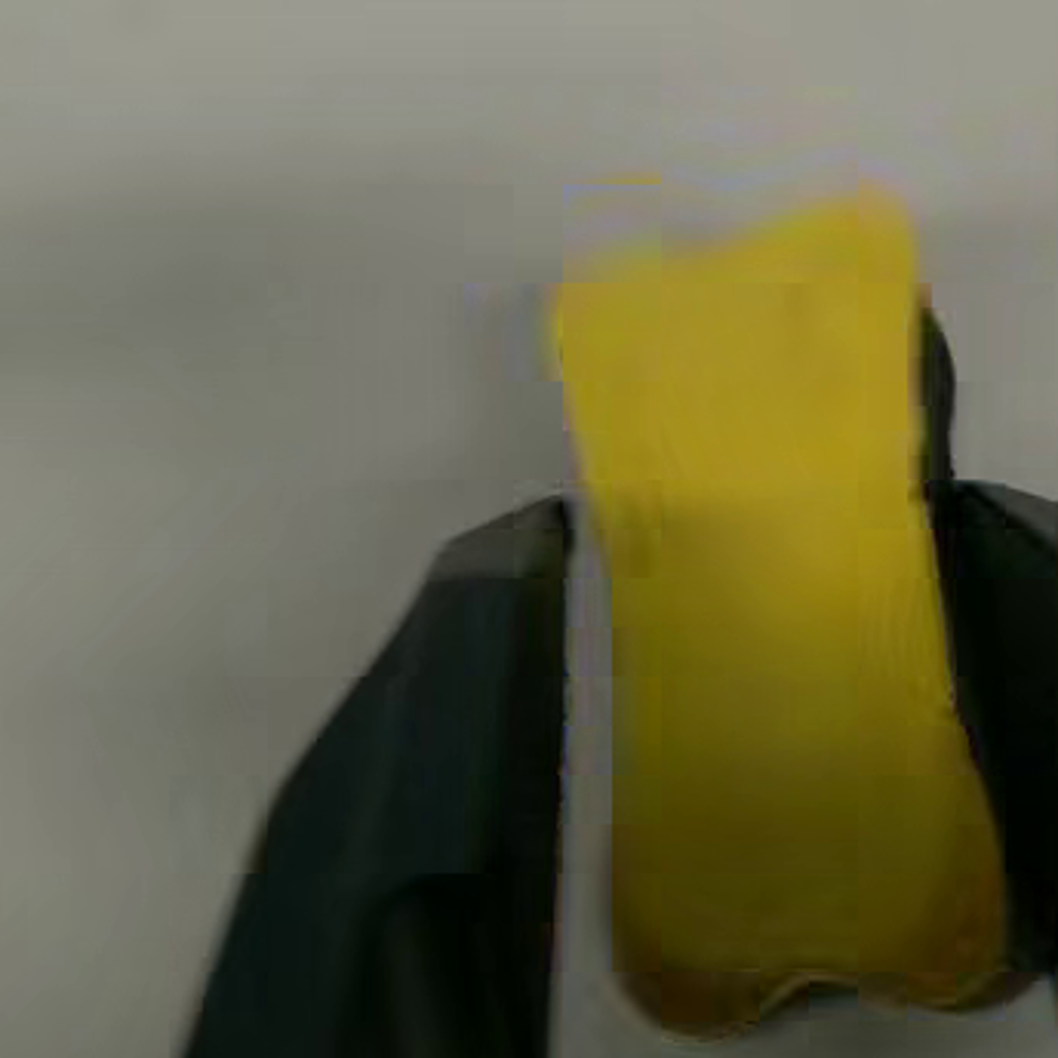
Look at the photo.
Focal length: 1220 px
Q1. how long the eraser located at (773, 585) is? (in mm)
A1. 56 mm.

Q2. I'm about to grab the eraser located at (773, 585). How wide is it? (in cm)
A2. 2.5 cm.

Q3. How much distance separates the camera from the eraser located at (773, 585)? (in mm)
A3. 88 mm.

